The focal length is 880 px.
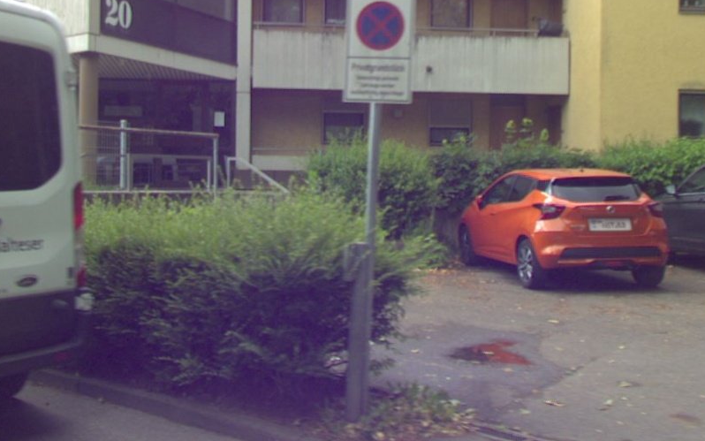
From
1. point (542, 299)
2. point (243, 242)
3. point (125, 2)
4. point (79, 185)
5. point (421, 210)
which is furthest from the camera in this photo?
point (421, 210)

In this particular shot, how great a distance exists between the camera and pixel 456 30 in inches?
778

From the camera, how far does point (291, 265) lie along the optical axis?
16.2ft

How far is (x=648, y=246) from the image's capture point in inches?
429

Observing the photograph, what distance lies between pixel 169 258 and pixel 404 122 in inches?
649

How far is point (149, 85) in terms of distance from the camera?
4.74 m

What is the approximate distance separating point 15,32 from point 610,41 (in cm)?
1653

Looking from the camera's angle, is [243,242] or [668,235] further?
[668,235]

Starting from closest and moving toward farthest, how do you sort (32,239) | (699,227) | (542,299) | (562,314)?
(32,239)
(562,314)
(542,299)
(699,227)

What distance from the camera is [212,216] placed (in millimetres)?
5427

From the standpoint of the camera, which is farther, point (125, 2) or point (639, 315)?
point (639, 315)

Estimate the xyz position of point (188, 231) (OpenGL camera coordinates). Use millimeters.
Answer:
(-1032, -62, -5458)

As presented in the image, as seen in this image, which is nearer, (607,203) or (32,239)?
(32,239)

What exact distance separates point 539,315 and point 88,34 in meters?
6.33

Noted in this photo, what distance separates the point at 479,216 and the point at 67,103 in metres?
9.54

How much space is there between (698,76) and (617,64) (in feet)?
5.66

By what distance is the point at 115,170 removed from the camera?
454 cm

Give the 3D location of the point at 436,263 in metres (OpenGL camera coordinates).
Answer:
(0.52, -0.26, -5.66)

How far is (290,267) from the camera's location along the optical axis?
4.91 m

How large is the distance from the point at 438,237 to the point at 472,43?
48.4 feet

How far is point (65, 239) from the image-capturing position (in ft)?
13.7

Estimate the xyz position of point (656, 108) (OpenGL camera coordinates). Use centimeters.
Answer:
(632, 231, -1896)

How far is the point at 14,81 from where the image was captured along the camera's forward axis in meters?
4.00
